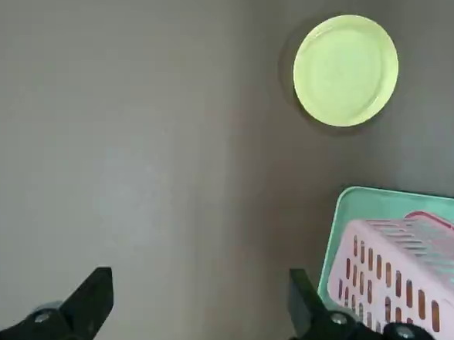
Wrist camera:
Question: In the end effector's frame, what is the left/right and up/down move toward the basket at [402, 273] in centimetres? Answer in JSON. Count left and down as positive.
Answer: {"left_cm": -19.8, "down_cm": 7.0}

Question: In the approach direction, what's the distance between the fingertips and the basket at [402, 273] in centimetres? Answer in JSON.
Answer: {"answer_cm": 14.9}

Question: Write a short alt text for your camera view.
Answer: Wrist-camera view of a plate, a slotted basket and a green tray-like item on a grey surface.

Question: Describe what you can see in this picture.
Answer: A pale yellow-green plate lies on a plain grey surface, with a pale pink slotted basket and a mint-green tray-like item at the right edge and two dark gripper fingers at the bottom.

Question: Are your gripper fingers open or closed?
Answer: They are open, with a wide gap between them.

